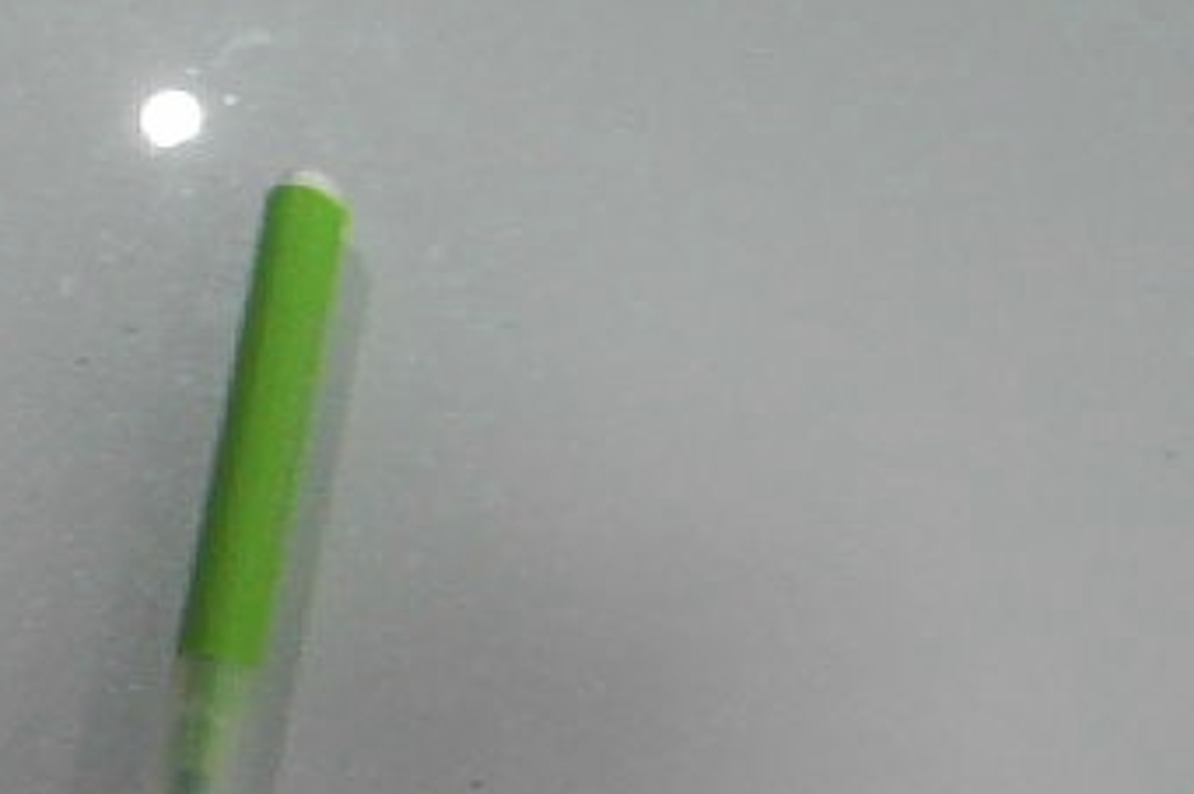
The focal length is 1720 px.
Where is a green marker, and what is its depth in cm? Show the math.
Location: (229, 617)
Endpoints: (212, 484), (295, 500)
Span in the image = √((295 − 212)² + (500 − 484)²) = 85 px
Actual span ≈ 1.5 cm
Distance from the camera = focal length × actual span / span in the image = 1720 × 1.5 / 85 = 30.4 cm
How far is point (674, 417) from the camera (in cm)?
33.0
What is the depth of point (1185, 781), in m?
0.310
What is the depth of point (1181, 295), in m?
0.336
